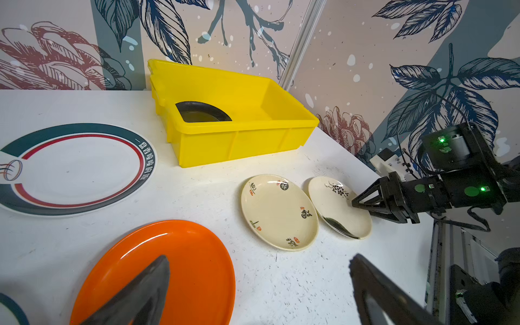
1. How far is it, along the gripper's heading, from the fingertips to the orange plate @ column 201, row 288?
2.8 inches
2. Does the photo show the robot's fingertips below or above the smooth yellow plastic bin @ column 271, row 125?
Below
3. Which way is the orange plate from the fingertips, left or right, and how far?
Left 2.6 inches
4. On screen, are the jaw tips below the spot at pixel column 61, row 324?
No
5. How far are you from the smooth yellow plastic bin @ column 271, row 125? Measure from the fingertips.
12.4 inches
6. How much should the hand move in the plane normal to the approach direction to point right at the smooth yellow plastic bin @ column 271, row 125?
Right 1.3 inches, then down 1.1 inches
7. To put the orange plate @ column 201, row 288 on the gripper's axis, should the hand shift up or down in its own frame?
Down
